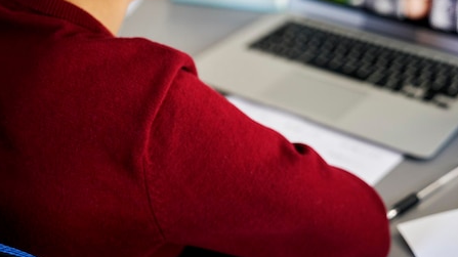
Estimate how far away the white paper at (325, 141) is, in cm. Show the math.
Opposite edges: (227, 98), (402, 160)
Actual size: about 23.6 cm
Apparent size = sqrt((402 - 227)^2 + (160 - 98)^2) = 186 px
Focal length: about 740 px
Depth = focal length * actual size / apparent size = 740 * 23.6 / 186 = 93.9 cm
